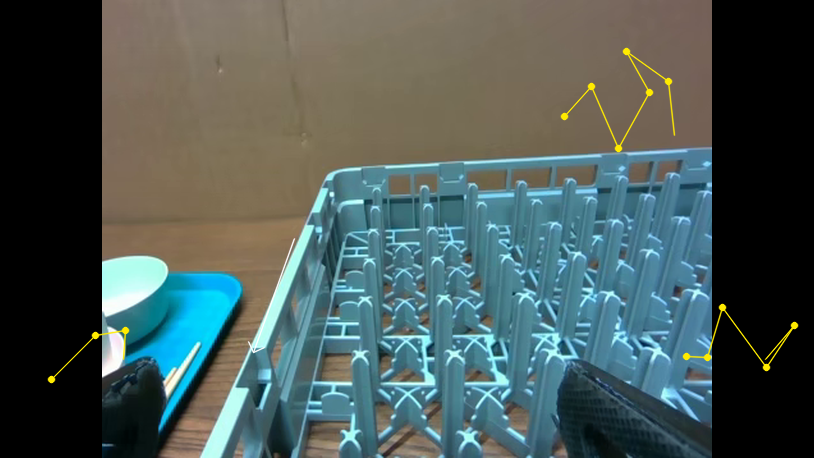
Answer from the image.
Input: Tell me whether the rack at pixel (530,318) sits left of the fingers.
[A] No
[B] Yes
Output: A
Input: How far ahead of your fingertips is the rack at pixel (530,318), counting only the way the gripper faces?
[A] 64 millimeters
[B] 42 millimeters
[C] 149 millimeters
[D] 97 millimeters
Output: C
